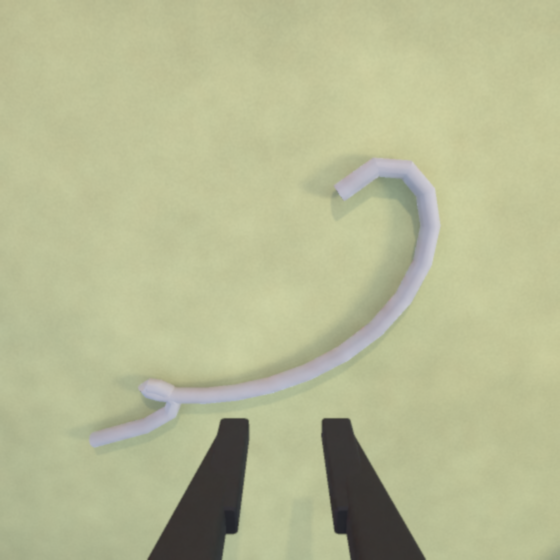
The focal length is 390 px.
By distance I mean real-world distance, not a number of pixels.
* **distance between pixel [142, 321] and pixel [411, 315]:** 10.2 cm.
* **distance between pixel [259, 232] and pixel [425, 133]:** 6.3 cm.
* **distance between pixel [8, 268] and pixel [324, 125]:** 12.8 cm.
